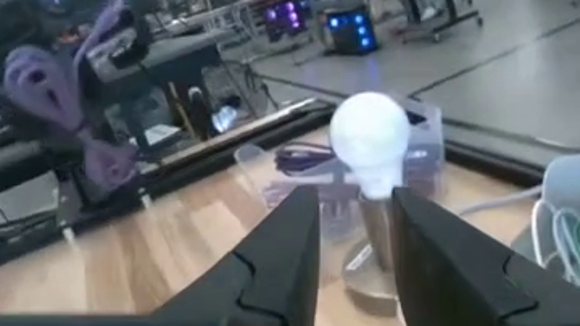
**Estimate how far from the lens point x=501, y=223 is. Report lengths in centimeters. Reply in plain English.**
The distance between the lens and point x=501, y=223 is 45.0cm.

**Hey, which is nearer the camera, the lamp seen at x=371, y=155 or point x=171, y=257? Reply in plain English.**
Between the lamp seen at x=371, y=155 and point x=171, y=257, the one closer to the camera is the lamp seen at x=371, y=155.

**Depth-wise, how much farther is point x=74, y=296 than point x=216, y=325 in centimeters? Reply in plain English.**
Compared with point x=216, y=325, point x=74, y=296 is farther from the lens by 52.5cm.

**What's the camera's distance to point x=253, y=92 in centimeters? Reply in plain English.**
The distance from the camera to point x=253, y=92 comes out to 374.6cm.

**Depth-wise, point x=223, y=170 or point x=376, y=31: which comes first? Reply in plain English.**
Looking at point x=223, y=170 and point x=376, y=31, what sits nearer the lens is point x=223, y=170.

